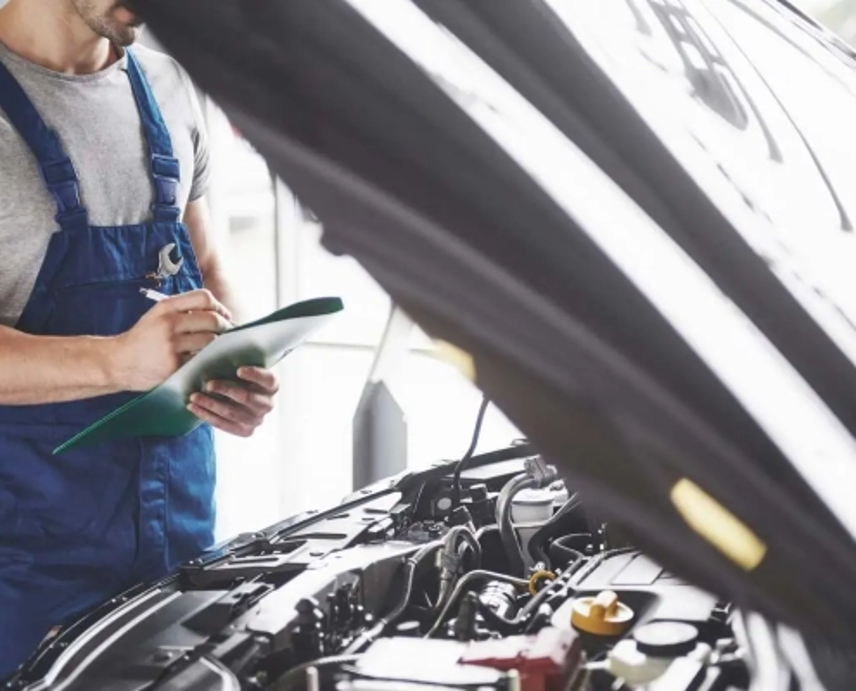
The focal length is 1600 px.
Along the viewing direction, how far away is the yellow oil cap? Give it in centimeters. 161 centimetres
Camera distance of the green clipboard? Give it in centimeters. 174 centimetres
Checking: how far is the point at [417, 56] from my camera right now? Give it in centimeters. 154 centimetres
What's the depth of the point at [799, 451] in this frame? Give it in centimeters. 144 centimetres
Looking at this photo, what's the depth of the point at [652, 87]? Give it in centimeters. 154 centimetres
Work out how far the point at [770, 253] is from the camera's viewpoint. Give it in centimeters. 150 centimetres
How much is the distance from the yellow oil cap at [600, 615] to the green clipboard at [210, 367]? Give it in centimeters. 50 centimetres
